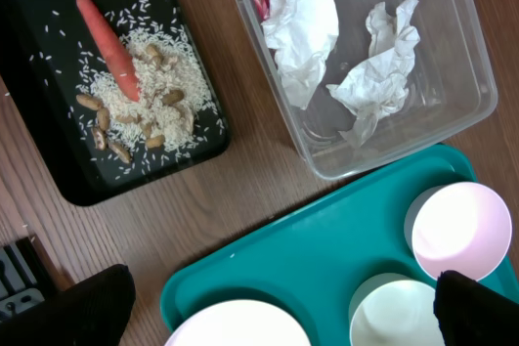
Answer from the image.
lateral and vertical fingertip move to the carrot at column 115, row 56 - 174mm to the left, then 36mm up.
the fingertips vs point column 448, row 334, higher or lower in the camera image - Higher.
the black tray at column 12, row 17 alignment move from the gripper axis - 286mm to the left, then 72mm up.
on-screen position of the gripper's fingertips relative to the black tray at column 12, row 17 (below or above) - Below.
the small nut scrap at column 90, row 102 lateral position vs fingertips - 213mm to the left.
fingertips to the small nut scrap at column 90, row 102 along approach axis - 268mm.
